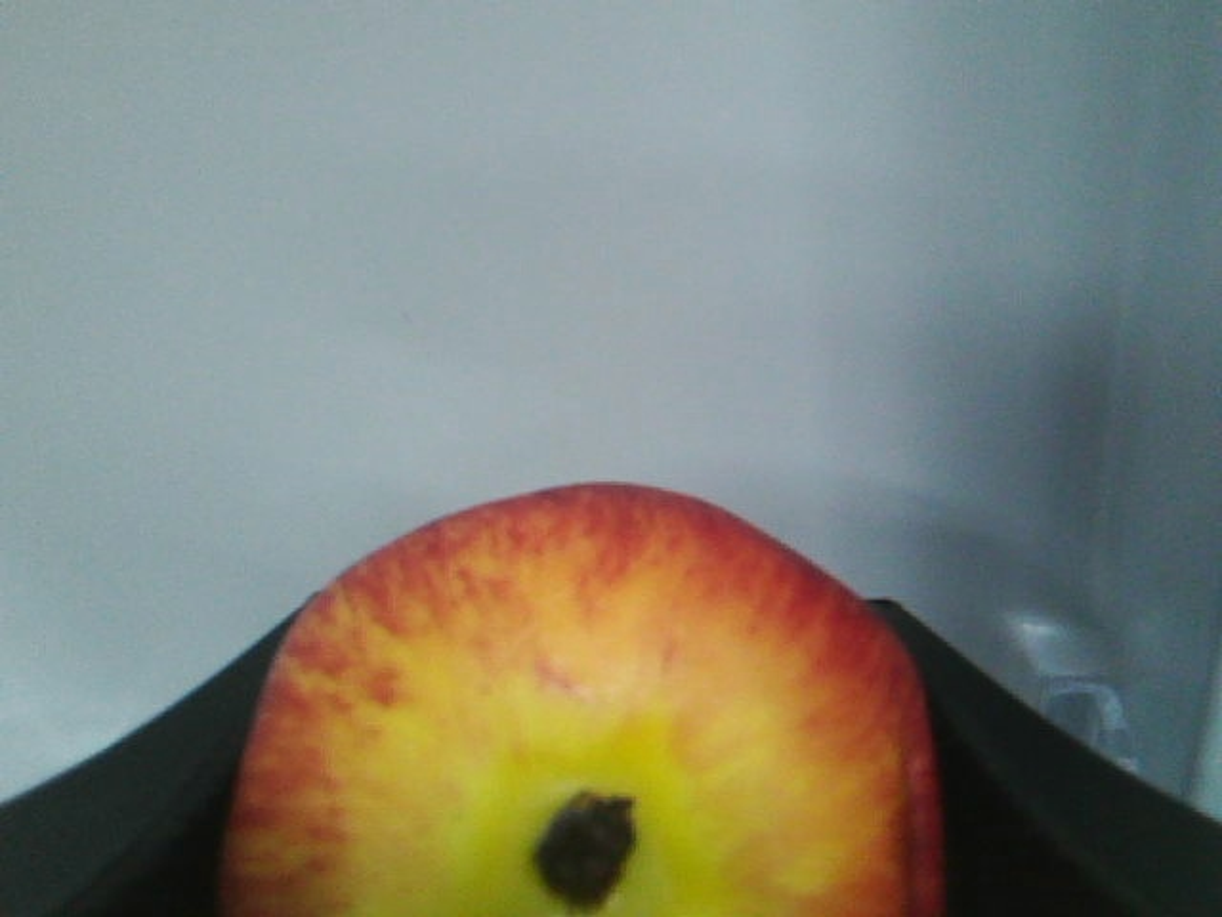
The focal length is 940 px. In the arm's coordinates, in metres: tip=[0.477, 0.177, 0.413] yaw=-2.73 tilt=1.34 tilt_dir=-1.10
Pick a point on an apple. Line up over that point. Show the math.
Apple: pixel (589, 652)
Spot straight below the gripper: (610, 664)
Error right in the image ≈ 0.005 m (as if seen from straight overhead; perspective puts the point's pixel left of the landing spot)
Error up in the image ≈ -0.027 m
Image right, in the arm's axes = (cos(yaw), sin(yaw)) = (cos(-2.73), sin(-2.73)) = (-0.916, -0.400)
Image up, in the arm's axes = (-sin(yaw), cos(yaw)) = (0.400, -0.916)
Move = error right · image right + error up · image up = 0.005 · (-0.916, -0.400) + (-0.027) · (0.400, -0.916) = (-0.015, 0.023) m
Target = tip + move = (0.477, 0.177) + (-0.015, 0.023) = (0.462, 0.200) m
Distance to move = √((-0.015)² + 0.023²) = 0.027 m
Lined up already (within 0.02 m)? 0.027 ≥ 0.02, so no
